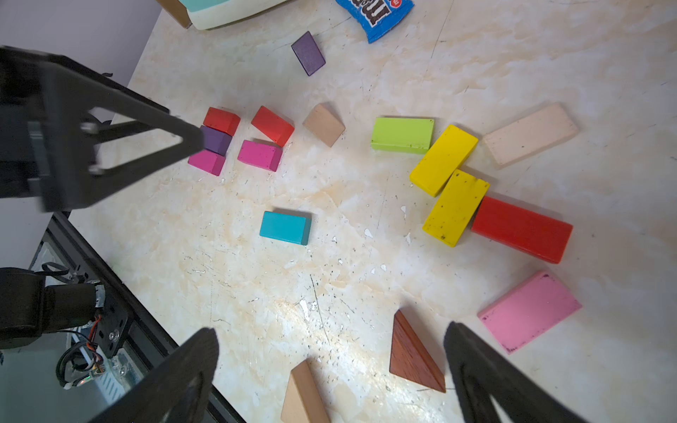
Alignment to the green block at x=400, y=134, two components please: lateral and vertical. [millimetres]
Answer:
71 mm right, then 38 mm up.
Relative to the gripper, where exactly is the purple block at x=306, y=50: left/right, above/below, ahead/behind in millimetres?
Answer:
34 mm left, then 116 mm up, then 305 mm forward.
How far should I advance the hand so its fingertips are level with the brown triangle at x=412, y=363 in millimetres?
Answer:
53 mm.
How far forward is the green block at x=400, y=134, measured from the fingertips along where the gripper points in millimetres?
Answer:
188 mm.
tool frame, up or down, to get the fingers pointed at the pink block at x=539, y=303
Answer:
Down.
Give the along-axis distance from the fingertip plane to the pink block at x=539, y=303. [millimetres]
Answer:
66 mm.
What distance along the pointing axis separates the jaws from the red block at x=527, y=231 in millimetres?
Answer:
98 mm.
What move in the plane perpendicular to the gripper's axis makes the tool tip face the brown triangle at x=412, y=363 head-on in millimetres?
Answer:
64 mm right, then 102 mm down.
